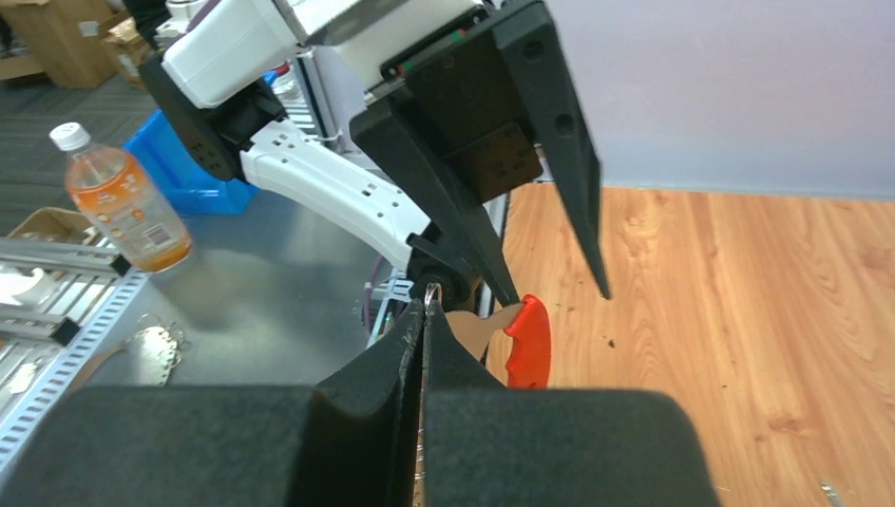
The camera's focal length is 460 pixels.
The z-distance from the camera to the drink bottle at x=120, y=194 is 52.3 cm.
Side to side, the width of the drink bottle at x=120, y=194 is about 8.2 cm.
